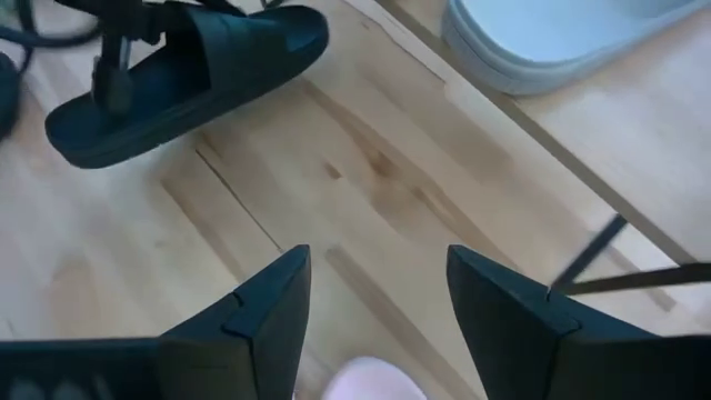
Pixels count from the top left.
1. How far away from the viewer does pixel (x=428, y=81) sit? Measure in inches. Return JSON.
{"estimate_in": 14.7}
2. I'd like the distance from the camera to pixel (x=676, y=18). Measure in inches. Return JSON.
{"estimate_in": 8.0}
3. how far apart pixel (x=276, y=277) and pixel (x=100, y=61)
Measure in inches. Return JSON.
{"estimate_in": 9.4}
4. Pixel (x=41, y=316) — depth? Measure in inches. Return JSON.
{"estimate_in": 11.9}
5. What is the Euclidean distance between pixel (x=88, y=317) and pixel (x=676, y=18)? Measure in inches. Return JSON.
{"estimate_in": 18.3}
6. what is distance of pixel (x=100, y=61) to the camera
Measure in inches. Return JSON.
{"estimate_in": 9.2}
